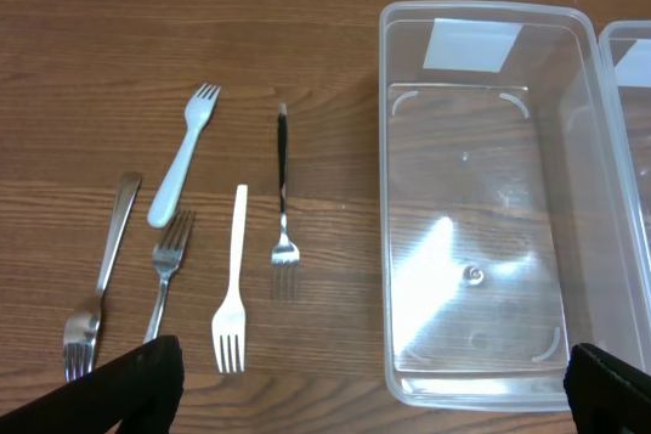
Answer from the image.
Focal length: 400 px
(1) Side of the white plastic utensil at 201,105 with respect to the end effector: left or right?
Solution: left
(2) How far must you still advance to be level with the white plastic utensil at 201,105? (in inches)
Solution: 13.0
